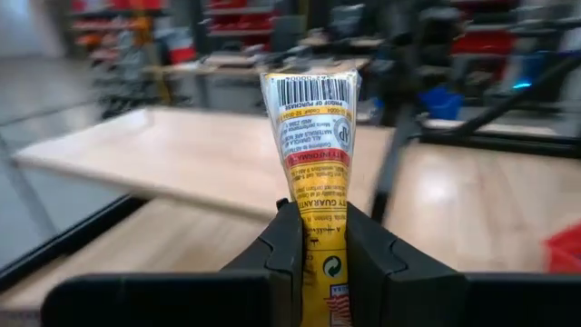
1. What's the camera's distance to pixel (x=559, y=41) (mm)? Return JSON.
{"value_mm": 2923}
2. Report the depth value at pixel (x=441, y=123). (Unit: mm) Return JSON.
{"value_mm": 762}
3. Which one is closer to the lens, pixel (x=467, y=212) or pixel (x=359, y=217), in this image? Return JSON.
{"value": "pixel (x=359, y=217)"}
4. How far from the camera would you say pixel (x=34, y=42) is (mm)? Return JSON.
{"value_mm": 4235}
